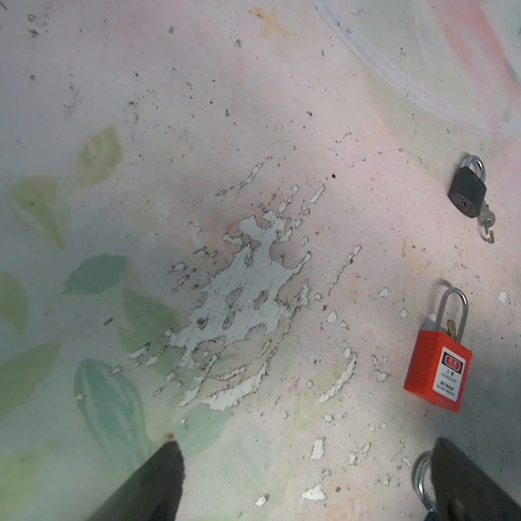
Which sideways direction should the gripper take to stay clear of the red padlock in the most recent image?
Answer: left
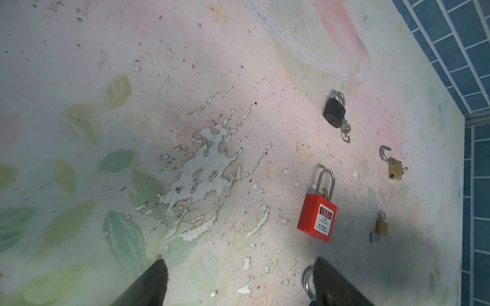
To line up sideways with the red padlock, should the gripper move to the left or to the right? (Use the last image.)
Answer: right
